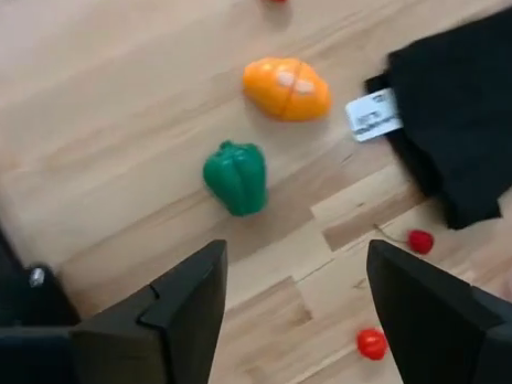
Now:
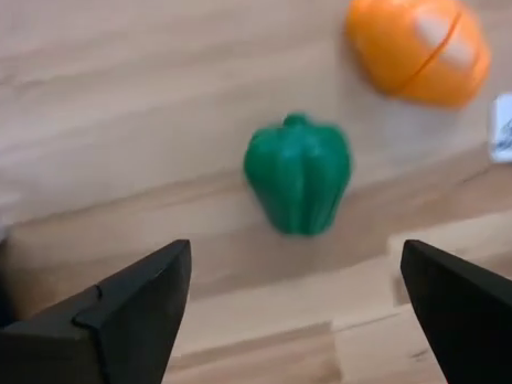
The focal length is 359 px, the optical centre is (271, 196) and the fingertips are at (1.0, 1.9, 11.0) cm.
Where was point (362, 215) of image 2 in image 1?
[289, 197]
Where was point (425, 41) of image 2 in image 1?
[284, 86]
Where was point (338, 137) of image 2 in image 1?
[254, 149]
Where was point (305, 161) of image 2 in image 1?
[236, 165]
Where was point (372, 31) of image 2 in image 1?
[258, 87]
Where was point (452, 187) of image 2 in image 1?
[339, 164]
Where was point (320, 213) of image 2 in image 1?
[256, 195]
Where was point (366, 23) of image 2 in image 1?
[254, 83]
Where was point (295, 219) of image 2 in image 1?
[242, 204]
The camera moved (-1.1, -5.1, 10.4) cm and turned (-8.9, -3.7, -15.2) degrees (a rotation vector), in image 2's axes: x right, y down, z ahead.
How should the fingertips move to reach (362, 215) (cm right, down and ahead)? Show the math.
Same point in image 1: (289, 197)
Lens distortion: small
Without the rotation = (289, 197) rotated by (8.9, 3.7, 15.2) degrees = (319, 149)
Parallax in y = 149 - 215 = -66 px
Pixels from centre = 149 - 196 = -47 px
Depth = (focal length * move down - pixels from centre * move ahead) / parallax = (359 * (-5.1) - (-47) * 10.4) / (-66) = (-1830.9 - (-488.8)) / (-66) = -1342.1 / (-66) = 20.3 cm
Right of the camera = (x - centre x) * depth / focal length = (362 - 271) * 20.3 / 359 = 5.1 cm
Down from the camera = (y - centre y) * depth / focal length = (215 - 196) * 20.3 / 359 = 1.1 cm
Offset = (right, down, depth) - fingertips = (5.1, 1.1, 20.3) - (1.0, 1.9, 11.0) = (4.1, -0.8, 9.3) cm
Would closing now pinch that exact spot? no
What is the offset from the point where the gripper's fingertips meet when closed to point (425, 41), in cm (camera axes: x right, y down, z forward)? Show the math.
Same point in image 1: (284, 86)
Lens distortion: small
Without the rotation = (284, 86) rotated by (8.9, 3.7, 15.2) degrees = (347, 32)
Parallax in x = 347 - 425 = -78 px
Pixels from centre = 347 - 271 = 76 px
Depth = (focal length * move right - pixels from centre * move ahead) / parallax = (359 * (-1.1) - 76 * 10.4) / (-78) = (-394.9 - 790.4) / (-78) = -1185.3 / (-78) = 15.2 cm
Right of the camera = (x - centre x) * depth / focal length = (425 - 271) * 15.2 / 359 = 6.5 cm
Down from the camera = (y - centre y) * depth / focal length = (41 - 196) * 15.2 / 359 = -6.6 cm
Offset = (right, down, depth) - fingertips = (6.5, -6.6, 15.2) - (1.0, 1.9, 11.0) = (5.5, -8.5, 4.2) cm
Would closing now pinch that exact spot? no
